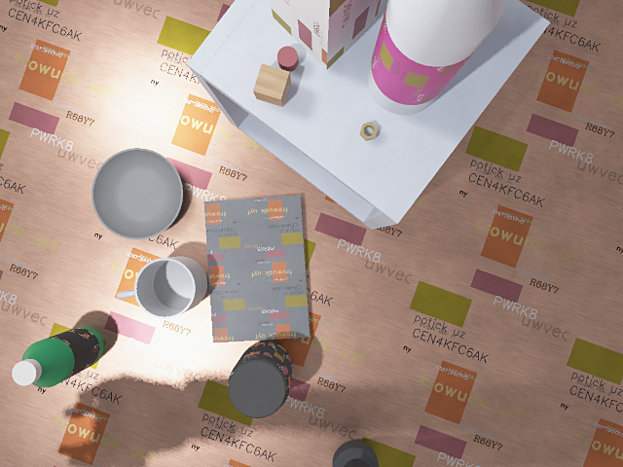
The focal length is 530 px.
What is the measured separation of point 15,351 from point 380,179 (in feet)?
2.098

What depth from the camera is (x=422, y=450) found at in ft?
2.634

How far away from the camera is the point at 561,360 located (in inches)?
31.57

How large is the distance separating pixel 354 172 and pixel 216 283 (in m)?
0.347

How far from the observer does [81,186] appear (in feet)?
2.679

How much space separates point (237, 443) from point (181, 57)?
23.54 inches

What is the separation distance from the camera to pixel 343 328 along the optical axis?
2.649ft

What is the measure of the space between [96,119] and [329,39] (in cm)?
49.7

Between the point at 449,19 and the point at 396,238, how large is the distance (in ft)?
1.639

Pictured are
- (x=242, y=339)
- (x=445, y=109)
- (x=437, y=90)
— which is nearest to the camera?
(x=437, y=90)

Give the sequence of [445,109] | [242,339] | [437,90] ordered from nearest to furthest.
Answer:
[437,90], [445,109], [242,339]

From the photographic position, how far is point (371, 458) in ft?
2.523

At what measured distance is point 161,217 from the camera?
0.806 m

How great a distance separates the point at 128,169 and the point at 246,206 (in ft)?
0.629

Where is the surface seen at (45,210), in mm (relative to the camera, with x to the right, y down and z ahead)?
(-411, -35, 817)

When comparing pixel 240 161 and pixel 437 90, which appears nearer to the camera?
pixel 437 90

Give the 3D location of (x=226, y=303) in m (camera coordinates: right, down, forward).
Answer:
(-0.128, 0.105, 0.796)

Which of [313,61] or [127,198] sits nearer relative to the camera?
[313,61]

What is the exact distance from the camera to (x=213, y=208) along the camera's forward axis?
79.8cm

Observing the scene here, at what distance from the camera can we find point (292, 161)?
0.795 metres

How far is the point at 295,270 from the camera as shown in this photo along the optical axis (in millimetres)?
795

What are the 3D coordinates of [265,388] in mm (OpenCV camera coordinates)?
(-60, 203, 690)

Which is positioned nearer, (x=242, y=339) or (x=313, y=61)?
(x=313, y=61)
